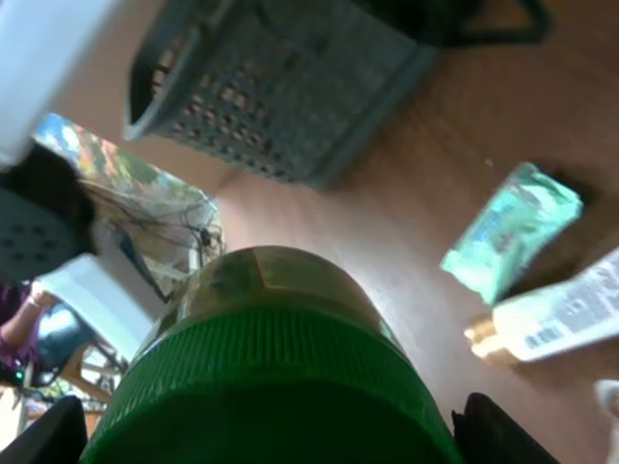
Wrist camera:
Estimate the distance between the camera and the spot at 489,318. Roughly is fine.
42cm.

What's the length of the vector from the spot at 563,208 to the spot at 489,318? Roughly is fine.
11cm.

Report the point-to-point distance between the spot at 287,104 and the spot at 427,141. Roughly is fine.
18cm.

